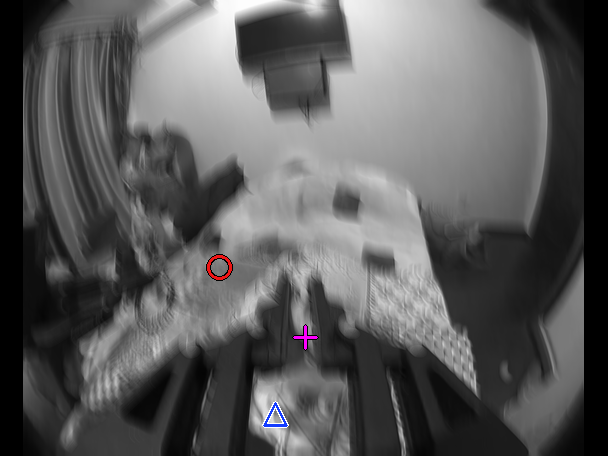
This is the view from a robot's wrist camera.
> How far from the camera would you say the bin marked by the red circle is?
The depth of the bin marked by the red circle is 35.7 cm.
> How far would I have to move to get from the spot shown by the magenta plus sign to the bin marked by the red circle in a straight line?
From the spot shown by the magenta plus sign to the bin marked by the red circle it is 29.6 cm.
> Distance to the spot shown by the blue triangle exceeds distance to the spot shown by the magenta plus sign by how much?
The additional distance from the camera to the spot shown by the blue triangle, beyond the spot shown by the magenta plus sign, is 8.8 cm.
